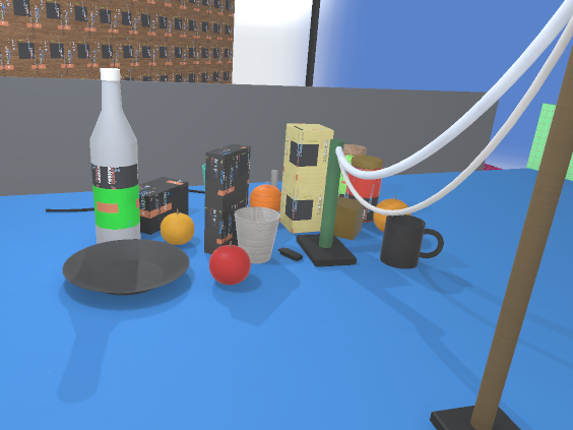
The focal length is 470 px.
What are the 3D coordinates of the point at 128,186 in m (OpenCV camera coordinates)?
(-0.267, -0.048, 0.794)

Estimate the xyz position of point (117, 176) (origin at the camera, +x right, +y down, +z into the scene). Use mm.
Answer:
(-279, -64, 777)

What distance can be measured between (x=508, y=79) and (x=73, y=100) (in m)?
1.11

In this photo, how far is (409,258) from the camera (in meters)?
0.84

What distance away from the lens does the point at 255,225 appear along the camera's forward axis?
30.68 inches

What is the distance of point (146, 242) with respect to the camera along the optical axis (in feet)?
2.65

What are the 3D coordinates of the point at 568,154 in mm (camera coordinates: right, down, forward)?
(218, -47, 375)

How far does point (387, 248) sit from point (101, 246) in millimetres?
492

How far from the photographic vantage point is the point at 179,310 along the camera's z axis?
2.155 feet

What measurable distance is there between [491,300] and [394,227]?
19.0 cm

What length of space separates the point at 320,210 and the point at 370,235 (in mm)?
117

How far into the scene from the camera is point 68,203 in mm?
1020

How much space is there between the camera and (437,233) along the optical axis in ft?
2.74

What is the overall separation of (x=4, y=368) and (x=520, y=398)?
580 millimetres

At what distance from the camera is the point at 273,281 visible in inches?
29.97

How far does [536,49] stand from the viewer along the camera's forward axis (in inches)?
15.63

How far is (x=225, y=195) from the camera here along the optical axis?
2.615ft
